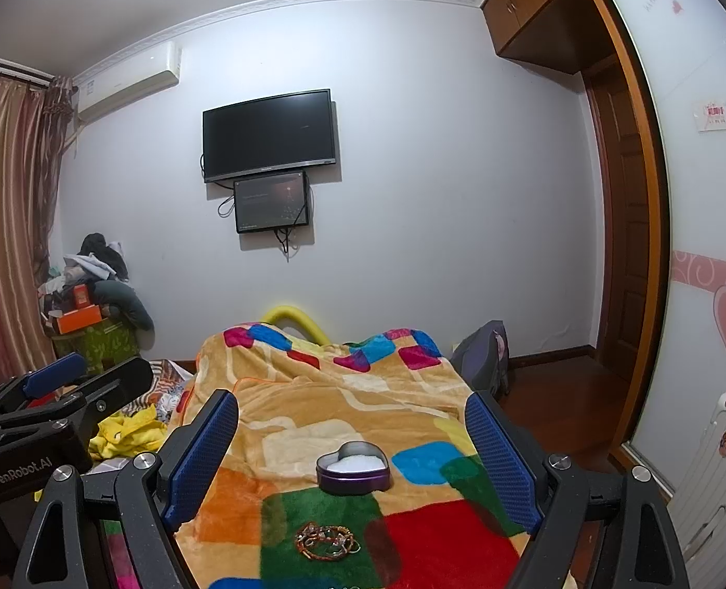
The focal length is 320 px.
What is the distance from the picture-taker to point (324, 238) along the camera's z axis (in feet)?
5.588

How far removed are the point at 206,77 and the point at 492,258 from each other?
2.061 meters

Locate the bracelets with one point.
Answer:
(326, 541)

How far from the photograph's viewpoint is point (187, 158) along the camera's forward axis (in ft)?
5.120

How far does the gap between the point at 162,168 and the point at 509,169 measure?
6.776 ft

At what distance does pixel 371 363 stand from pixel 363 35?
1.839 metres

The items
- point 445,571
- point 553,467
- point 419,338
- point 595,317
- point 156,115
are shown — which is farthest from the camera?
point 595,317

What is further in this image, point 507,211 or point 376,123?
point 507,211

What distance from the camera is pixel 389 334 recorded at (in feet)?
3.530

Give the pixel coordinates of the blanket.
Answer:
(426,538)

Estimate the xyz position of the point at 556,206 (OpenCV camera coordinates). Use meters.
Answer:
(1.236, -0.570, 1.724)

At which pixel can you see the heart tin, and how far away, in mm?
(354, 469), 404 mm

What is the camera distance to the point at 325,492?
14.91 inches

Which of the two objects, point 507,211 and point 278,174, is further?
point 507,211

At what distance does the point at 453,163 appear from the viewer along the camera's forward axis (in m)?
1.650

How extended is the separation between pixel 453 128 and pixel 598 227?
1203 mm

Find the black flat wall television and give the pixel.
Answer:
(268, 133)

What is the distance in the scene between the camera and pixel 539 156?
1.655 meters

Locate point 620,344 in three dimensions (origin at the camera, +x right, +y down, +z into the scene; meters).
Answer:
(1.698, 0.301, 1.589)

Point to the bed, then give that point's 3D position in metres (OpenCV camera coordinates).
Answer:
(338, 408), at (-0.046, 0.219, 0.588)

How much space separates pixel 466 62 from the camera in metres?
1.520

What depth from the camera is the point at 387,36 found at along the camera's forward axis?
1.468 metres
